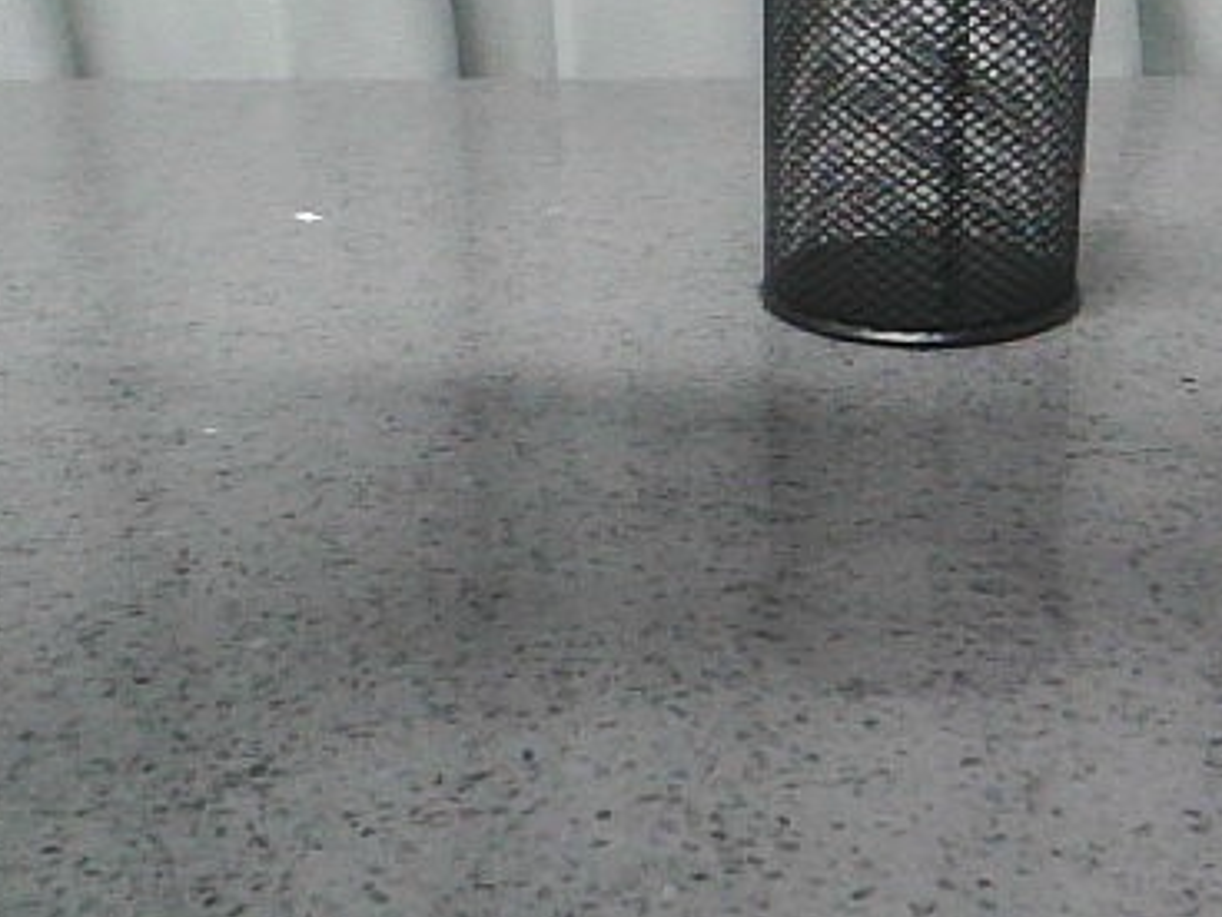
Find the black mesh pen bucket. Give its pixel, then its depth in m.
(941, 210), 0.370 m
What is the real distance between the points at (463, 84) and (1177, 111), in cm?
31.3
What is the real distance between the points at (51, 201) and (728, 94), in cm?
29.1
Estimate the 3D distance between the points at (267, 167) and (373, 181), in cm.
7.3
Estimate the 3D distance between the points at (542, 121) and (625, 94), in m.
0.06
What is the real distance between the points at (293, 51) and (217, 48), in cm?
5.5
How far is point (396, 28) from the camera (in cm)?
66.3
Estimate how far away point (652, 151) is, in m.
0.69
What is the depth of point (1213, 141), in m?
0.72
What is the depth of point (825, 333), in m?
0.39
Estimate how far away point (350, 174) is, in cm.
68.2
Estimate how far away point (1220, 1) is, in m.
0.70
